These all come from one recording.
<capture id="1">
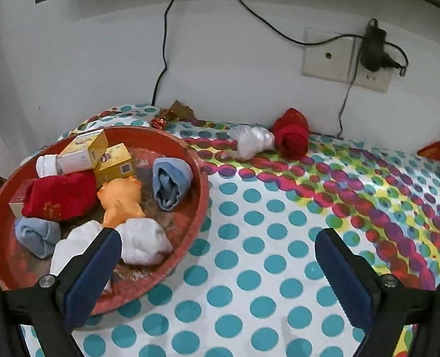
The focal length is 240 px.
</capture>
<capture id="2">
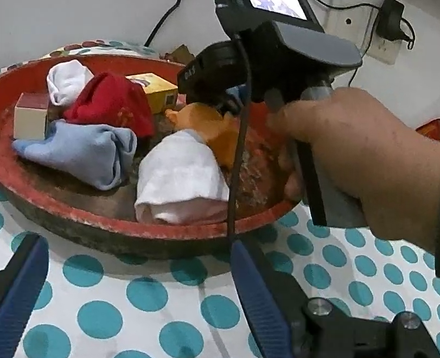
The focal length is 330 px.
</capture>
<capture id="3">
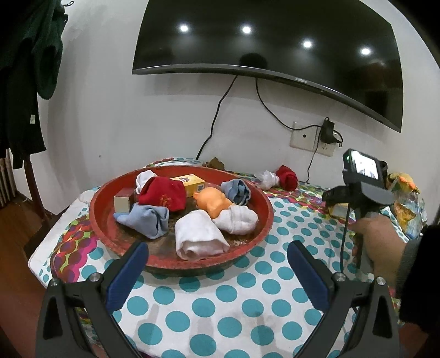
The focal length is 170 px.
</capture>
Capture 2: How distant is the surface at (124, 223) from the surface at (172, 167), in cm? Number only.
7.0
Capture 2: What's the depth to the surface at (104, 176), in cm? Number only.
23.3
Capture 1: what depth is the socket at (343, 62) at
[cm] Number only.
33.2
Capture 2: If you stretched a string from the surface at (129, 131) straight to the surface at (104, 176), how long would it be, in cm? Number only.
4.1
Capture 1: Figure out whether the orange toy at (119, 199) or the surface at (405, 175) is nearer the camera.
orange toy at (119, 199)
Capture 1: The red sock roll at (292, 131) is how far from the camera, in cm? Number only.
35.1
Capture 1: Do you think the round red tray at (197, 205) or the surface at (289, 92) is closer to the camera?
round red tray at (197, 205)
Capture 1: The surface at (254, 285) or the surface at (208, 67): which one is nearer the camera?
surface at (254, 285)
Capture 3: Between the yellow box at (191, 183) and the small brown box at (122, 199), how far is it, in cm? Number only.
15.0
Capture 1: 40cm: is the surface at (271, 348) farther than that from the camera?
no
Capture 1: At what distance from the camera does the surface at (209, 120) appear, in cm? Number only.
48.3
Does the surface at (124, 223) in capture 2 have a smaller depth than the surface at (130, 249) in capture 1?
yes
